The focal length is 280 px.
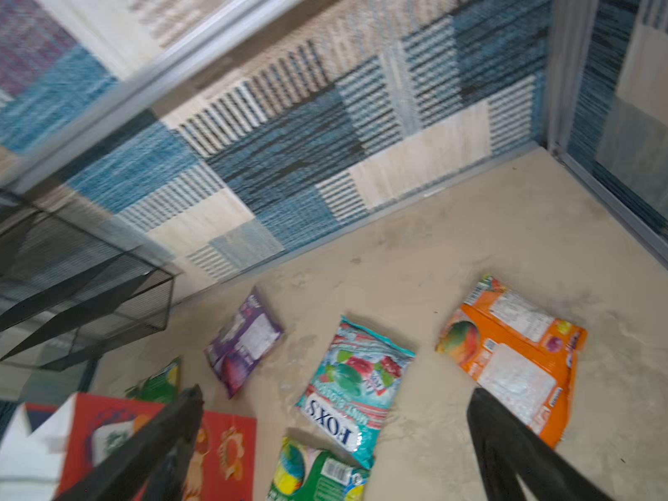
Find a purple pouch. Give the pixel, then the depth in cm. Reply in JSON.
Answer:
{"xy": [241, 347], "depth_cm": 52.1}

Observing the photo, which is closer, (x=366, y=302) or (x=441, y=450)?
(x=441, y=450)

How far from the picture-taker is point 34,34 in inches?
12.76

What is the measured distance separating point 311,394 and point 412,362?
0.510 ft

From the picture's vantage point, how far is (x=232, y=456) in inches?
15.95

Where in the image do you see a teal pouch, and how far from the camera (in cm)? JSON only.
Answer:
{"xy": [354, 390], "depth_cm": 39.2}

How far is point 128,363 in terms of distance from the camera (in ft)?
2.273

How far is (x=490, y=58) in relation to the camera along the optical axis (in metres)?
0.418

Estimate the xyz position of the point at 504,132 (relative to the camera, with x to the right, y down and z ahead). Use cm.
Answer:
(31.1, -20.0, 51.0)

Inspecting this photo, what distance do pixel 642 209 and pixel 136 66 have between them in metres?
0.722

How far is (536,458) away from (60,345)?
0.976 metres

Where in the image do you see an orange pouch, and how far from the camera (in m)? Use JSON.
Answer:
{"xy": [514, 360], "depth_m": 0.328}

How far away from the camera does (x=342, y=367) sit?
1.367ft

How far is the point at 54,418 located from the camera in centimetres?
26.9

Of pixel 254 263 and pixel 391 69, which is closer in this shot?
pixel 391 69

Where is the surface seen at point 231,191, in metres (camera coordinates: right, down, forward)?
(-0.193, -0.106, 0.533)

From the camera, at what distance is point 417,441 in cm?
36.0

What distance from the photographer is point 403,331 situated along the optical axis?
0.438m

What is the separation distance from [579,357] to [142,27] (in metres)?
0.636
